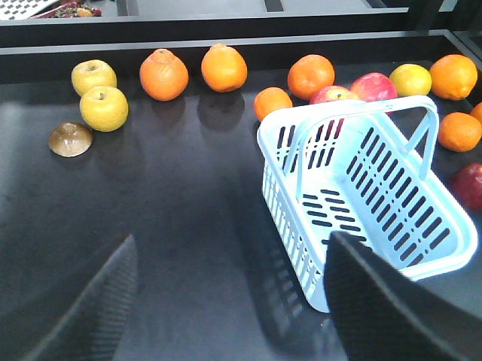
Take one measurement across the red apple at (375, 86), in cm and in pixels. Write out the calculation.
Actual size: about 7.7 cm
Edge pixels: (350, 89), (393, 84)
Size in the image = sqrt((393 - 350)^2 + (89 - 84)^2) = 43 px
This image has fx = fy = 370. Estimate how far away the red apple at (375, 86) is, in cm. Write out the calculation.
Distance from the camera = focal length * actual size / size in the image = 370 * 7.7 / 43 = 66.3 cm
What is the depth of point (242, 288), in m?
0.507
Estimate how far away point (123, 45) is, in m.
0.750
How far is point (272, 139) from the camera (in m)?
0.536
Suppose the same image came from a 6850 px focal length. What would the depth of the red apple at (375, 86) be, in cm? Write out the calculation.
Distance from the camera = focal length * actual size / size in the image = 6850 * 7.7 / 43 = 1226.6 cm
